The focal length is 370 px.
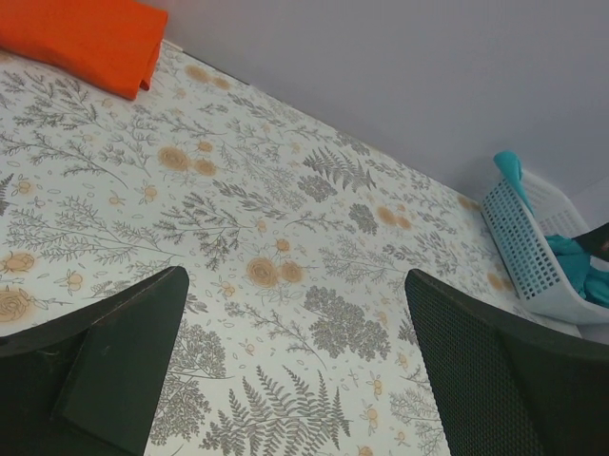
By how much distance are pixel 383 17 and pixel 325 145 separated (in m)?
0.222

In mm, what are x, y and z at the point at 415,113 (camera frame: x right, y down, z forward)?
(231, -231, 725)

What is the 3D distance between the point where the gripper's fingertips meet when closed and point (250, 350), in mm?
253

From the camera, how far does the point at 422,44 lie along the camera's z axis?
24.56 inches

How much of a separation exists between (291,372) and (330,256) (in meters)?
0.176

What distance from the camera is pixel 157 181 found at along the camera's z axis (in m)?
0.434

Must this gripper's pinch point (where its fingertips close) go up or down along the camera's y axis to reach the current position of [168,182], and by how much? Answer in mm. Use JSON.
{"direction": "up", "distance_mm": 76}

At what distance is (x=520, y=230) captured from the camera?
2.359 feet

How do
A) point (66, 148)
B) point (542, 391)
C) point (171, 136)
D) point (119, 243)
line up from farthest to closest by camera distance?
point (171, 136)
point (66, 148)
point (119, 243)
point (542, 391)

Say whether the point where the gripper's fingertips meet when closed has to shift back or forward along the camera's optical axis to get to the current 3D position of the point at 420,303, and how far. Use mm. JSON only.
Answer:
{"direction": "back", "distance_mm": 18}

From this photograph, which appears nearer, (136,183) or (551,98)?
(136,183)

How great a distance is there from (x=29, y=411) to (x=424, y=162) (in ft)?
2.769

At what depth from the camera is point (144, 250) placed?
0.378 meters

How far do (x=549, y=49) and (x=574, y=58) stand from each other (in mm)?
53

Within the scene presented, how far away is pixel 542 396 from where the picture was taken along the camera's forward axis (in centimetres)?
6.6

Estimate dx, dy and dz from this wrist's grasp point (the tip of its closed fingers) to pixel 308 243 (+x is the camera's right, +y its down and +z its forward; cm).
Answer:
(1.7, -0.2, 35.6)

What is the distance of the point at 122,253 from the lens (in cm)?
36.4

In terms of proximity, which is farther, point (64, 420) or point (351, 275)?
point (351, 275)

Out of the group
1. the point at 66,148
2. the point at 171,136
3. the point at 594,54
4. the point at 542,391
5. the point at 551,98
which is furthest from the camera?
the point at 551,98

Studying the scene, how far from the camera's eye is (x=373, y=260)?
1.820ft

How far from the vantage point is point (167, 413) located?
0.307 meters

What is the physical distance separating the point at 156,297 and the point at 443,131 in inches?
29.90

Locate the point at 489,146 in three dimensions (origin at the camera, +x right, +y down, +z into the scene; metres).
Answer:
(0.410, -0.181, 0.789)

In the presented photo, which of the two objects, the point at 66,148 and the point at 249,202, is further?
the point at 249,202

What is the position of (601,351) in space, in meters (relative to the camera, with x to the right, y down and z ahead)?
(0.057, 0.022, 0.069)

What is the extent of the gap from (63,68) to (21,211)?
0.220m

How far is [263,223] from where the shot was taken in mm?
482
